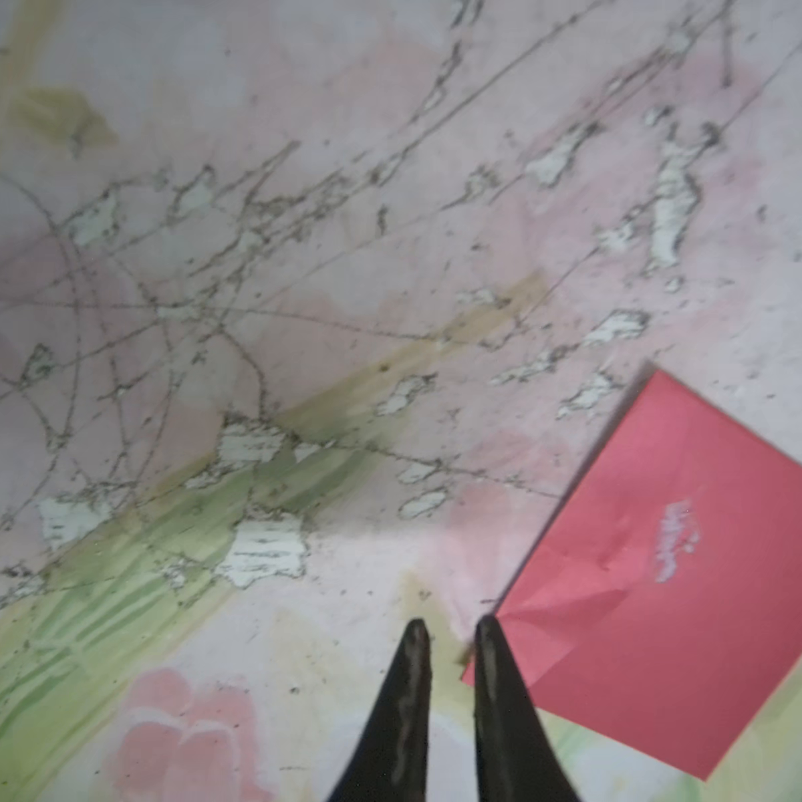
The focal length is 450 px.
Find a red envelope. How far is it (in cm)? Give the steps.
Location: (704, 553)
Edge pixels: (587, 726), (777, 450)
Apparent span = √((777 - 587)² + (726 - 450)²) = 335 px
True span ≈ 10.9 cm
Distance = focal length × true span / apparent span = 450 × 10.9 / 335 = 14.6 cm
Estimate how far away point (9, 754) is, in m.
0.14
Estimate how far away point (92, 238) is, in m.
0.11
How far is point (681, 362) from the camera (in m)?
0.13
